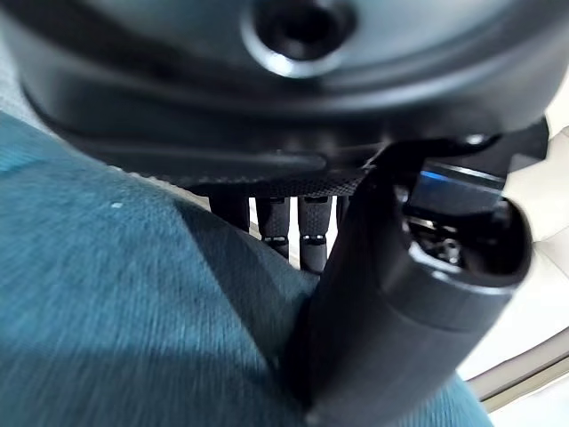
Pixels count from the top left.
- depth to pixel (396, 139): 5.6 centimeters
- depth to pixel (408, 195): 6.2 centimeters
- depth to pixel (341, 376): 7.1 centimeters
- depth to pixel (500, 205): 6.2 centimeters
